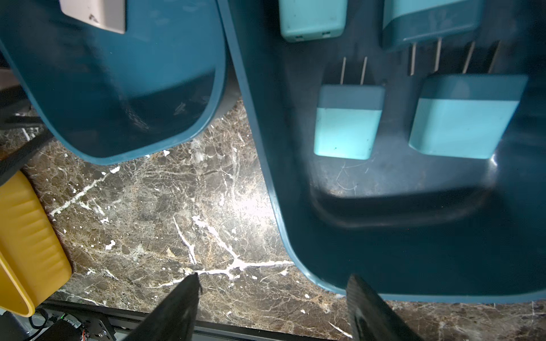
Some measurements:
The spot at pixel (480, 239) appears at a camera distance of 14.1 cm.
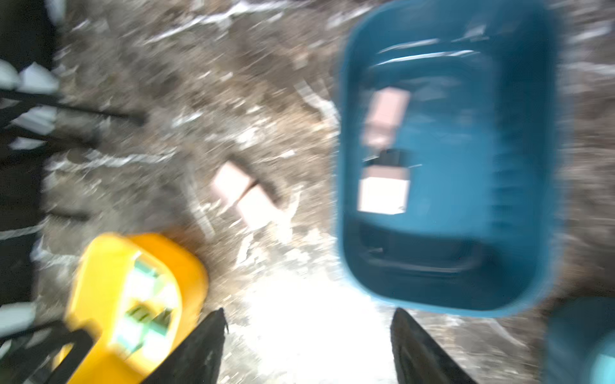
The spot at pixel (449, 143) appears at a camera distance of 23.0 cm.
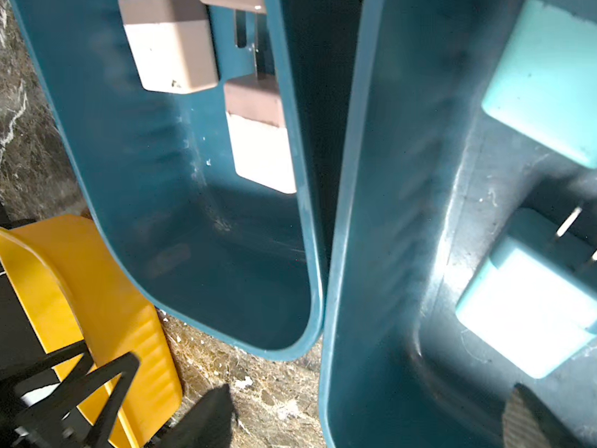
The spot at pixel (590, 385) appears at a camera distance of 14.7 cm.
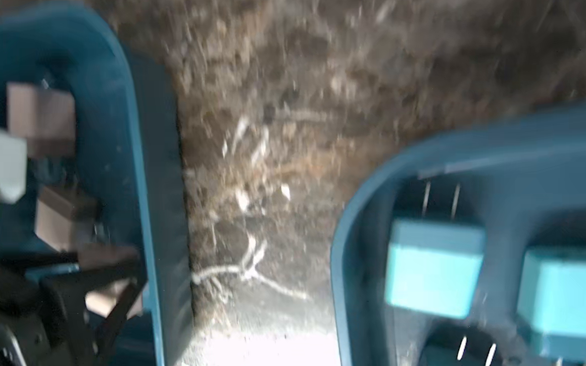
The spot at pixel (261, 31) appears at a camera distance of 22.0 cm.
